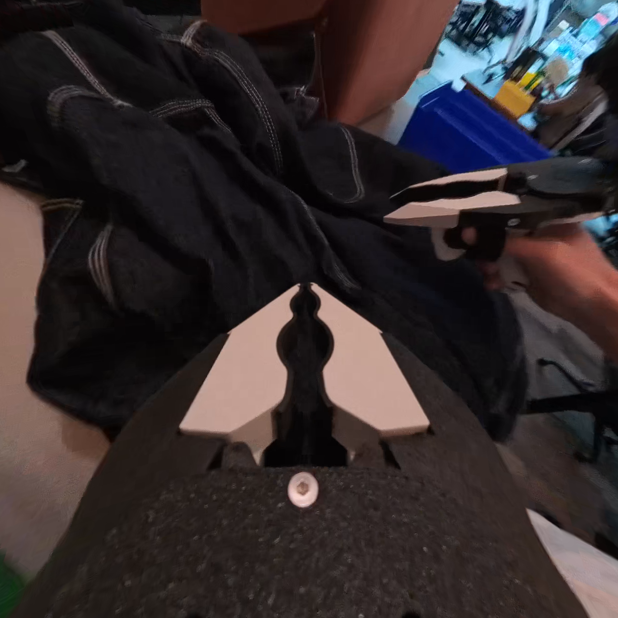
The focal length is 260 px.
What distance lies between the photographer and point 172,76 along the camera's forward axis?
0.28 m

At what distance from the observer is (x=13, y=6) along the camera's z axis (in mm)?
247

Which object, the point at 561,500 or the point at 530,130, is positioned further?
the point at 530,130

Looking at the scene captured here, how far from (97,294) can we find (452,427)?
9.14 inches

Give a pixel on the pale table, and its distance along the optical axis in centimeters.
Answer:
(20, 418), 19.8 centimeters

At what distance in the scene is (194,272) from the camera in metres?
0.20

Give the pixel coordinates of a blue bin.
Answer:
(468, 130)

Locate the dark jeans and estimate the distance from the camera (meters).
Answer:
(187, 187), 0.242 meters

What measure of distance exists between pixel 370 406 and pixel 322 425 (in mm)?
160

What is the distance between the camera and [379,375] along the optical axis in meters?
0.08

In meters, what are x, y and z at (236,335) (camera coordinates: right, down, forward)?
(-0.026, 0.010, 0.094)

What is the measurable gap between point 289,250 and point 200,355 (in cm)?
18.6

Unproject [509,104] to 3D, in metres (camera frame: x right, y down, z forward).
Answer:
(1.663, -1.700, 2.152)

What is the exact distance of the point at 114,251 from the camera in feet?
0.63

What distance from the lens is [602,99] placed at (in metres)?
1.95

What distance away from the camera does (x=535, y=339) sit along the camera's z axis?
2.08 meters

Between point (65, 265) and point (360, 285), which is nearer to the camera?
point (65, 265)

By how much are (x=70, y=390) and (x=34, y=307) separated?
4.39 inches

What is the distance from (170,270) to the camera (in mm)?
199

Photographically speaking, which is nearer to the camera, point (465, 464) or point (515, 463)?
point (465, 464)
